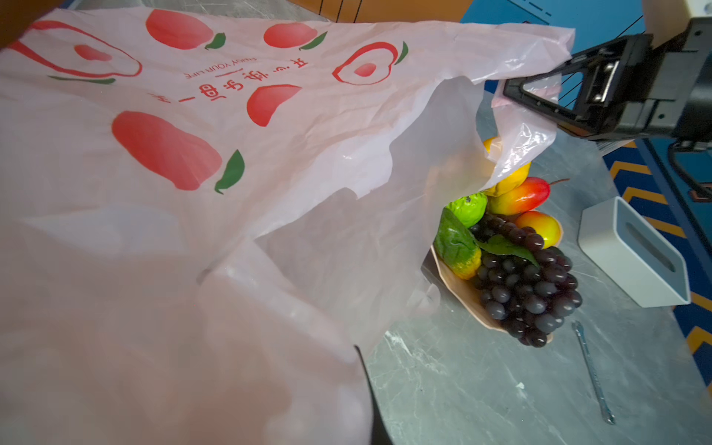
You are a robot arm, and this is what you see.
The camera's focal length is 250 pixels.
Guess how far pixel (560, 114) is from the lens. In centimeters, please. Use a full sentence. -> From the viewpoint of this photo, pixel (560, 114) is 21.5 centimeters away.
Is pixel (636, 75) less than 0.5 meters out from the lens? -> Yes.
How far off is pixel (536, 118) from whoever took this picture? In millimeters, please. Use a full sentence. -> The distance from the camera to pixel (536, 118) is 233 millimeters.
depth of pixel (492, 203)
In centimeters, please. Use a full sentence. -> From the viewpoint of this photo, pixel (492, 203) is 39.1 centimeters away.
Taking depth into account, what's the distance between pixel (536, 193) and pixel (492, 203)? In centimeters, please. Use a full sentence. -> distance from pixel (536, 193) to pixel (492, 203) is roughly 5.7 centimeters
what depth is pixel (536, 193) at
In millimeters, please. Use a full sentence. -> The camera sees pixel (536, 193) at a depth of 360 millimeters.
